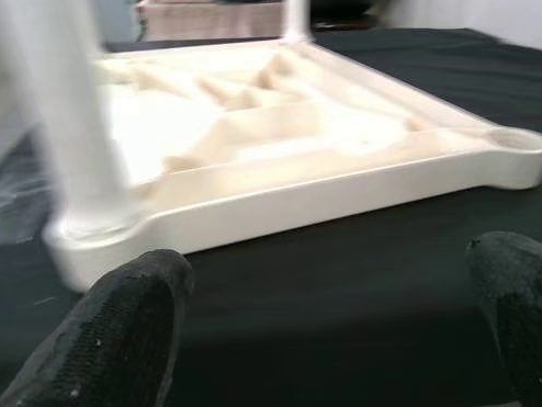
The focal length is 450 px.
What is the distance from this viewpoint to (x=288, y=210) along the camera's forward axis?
0.273 metres

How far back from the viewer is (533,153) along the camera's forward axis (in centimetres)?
32.1

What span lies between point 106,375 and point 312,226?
0.232 meters

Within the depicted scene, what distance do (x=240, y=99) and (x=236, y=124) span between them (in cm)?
7.7

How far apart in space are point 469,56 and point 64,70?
2.480 feet

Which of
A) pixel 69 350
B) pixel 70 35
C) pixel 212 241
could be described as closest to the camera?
pixel 69 350

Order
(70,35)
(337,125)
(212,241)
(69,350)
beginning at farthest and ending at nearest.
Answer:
(337,125)
(212,241)
(70,35)
(69,350)

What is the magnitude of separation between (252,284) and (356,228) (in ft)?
0.277

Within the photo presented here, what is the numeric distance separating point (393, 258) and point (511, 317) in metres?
0.186

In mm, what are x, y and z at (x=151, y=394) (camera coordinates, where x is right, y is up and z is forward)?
(-20, -32, 76)

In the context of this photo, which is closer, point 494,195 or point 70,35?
point 70,35

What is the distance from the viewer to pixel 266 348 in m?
0.223

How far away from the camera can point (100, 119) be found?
206mm

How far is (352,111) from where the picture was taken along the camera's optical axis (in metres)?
0.413

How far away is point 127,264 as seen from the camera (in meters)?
0.086

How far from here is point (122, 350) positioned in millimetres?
68

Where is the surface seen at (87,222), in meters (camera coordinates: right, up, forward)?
(-0.088, -0.009, 0.217)

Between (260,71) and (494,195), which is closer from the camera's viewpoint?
(494,195)

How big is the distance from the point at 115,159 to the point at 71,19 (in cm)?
6.6

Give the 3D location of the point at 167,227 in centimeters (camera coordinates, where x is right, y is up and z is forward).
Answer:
(-5.7, -1.4, 24.9)

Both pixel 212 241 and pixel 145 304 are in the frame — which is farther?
pixel 212 241

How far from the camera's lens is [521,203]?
0.318 meters

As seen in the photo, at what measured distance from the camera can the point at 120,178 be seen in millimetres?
225
